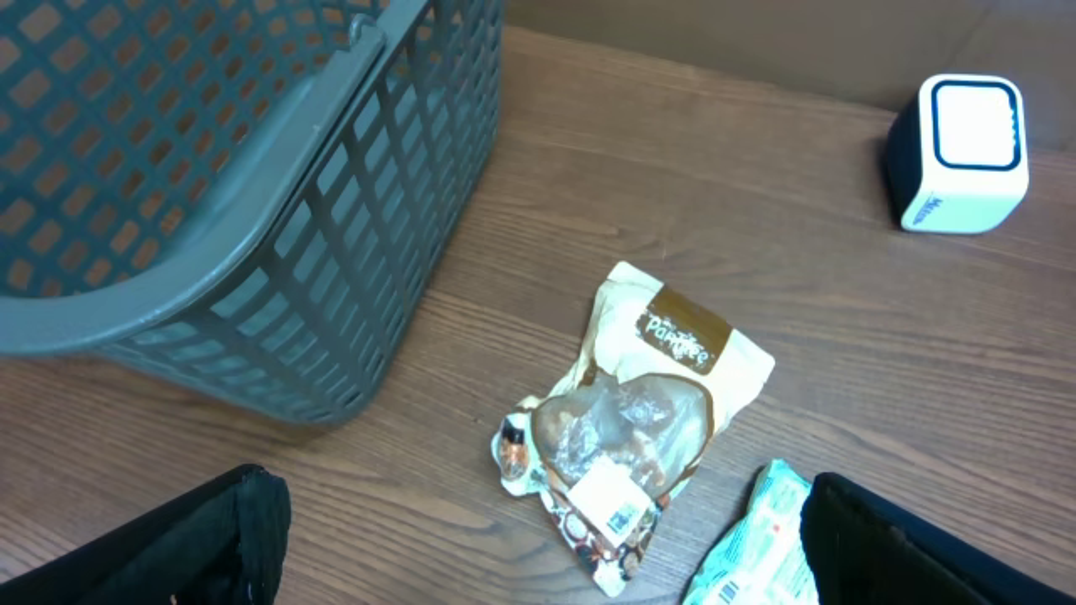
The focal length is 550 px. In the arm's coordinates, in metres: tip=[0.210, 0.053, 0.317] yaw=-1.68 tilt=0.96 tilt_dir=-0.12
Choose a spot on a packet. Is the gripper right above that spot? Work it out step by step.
Packet: at (599, 444)
Where the gripper would land: (533, 578)
Error right in the picture ≈ 0.045 m
Error up in the picture ≈ 0.084 m
Picture right, in the arm's axes = (cos(yaw), sin(yaw)) = (cos(-1.68), sin(-1.68)) = (-0.109, -0.994)
Picture up, in the arm's axes = (-sin(yaw), cos(yaw)) = (0.994, -0.109)
Move = error right × picture right + error up × picture up = 0.045 × (-0.109, -0.994) + 0.084 × (0.994, -0.109) = (0.079, -0.054) m
Target = tip + move = (0.210, 0.053) + (0.079, -0.054) = (0.289, -0.001) m
Length of the move = √(0.079² + (-0.054)²) = 0.096 m
Lined up (within 0.02 m)? 0.096 ≥ 0.02, so no
